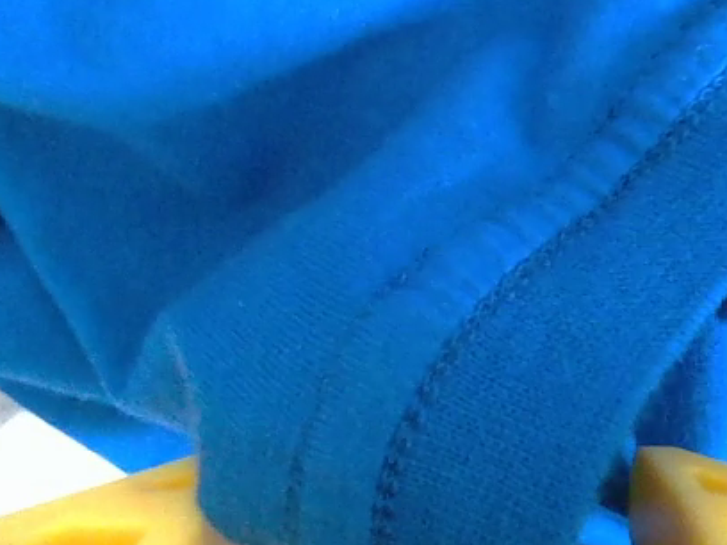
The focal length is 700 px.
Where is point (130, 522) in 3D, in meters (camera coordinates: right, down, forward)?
(-0.024, 0.026, 0.076)

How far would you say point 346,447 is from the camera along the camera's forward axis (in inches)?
2.63

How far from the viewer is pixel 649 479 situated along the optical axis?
0.080 metres

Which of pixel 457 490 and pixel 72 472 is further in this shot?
pixel 72 472

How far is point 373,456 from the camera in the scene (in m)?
0.066

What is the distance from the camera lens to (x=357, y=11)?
0.079 m

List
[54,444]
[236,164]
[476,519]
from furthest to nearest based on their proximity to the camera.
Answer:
1. [54,444]
2. [236,164]
3. [476,519]

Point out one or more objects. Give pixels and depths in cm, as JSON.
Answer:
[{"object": "thick stitched hem", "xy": [465, 401], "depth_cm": 6.5}]

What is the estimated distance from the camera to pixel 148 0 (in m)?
0.079

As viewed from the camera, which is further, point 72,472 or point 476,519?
point 72,472

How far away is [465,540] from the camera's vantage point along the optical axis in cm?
6.5

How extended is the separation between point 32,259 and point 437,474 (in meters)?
0.062

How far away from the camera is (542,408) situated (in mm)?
64

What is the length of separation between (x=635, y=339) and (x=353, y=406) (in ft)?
0.089

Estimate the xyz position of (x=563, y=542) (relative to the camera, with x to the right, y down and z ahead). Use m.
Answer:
(0.018, 0.025, 0.064)

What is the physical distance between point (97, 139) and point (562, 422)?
6.6 cm

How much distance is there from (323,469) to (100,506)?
2.7 centimetres

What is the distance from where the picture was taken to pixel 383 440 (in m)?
0.065
